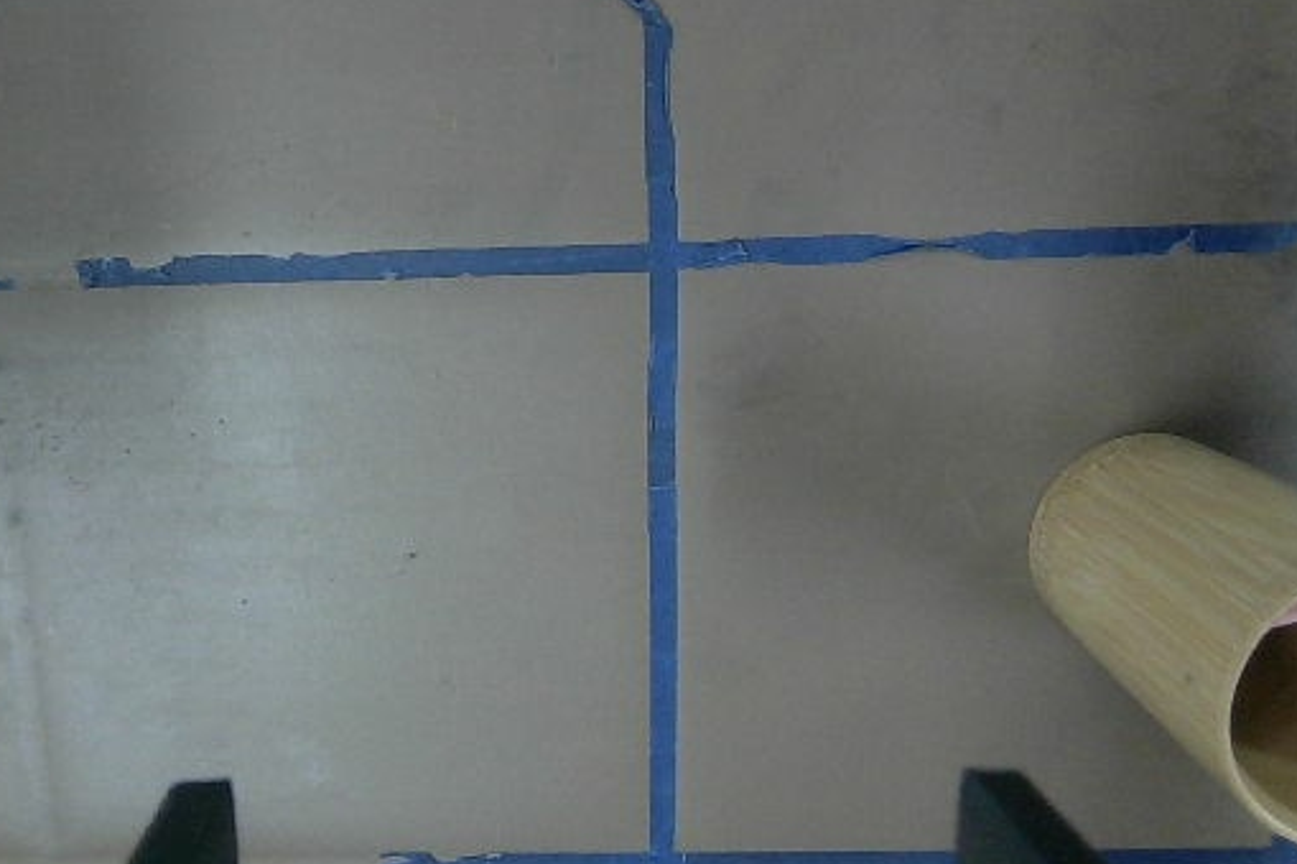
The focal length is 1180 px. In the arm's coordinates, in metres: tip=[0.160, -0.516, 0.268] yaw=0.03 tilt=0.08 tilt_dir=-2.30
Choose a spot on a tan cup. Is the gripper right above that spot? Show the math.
Tan cup: pixel (1168, 551)
Spot straight below the gripper: (579, 423)
Offset right in the picture ≈ 0.171 m
Offset up in the picture ≈ -0.024 m
Picture right, in the arm's axes = (cos(yaw), sin(yaw)) = (cos(0.03), sin(0.03)) = (1.000, 0.030)
Picture up, in the arm's axes = (-sin(yaw), cos(yaw)) = (-0.030, 1.000)
Move = offset right · picture right + offset up · picture up = 0.171 · (1.000, 0.030) + (-0.024) · (-0.030, 1.000) = (0.172, -0.019) m
Goal = tip + move = (0.160, -0.516) + (0.172, -0.019) = (0.332, -0.535) m
Distance to move = √(0.172² + (-0.019)²) = 0.173 m
Lined up (within 0.02 m)? 0.173 ≥ 0.02, so no
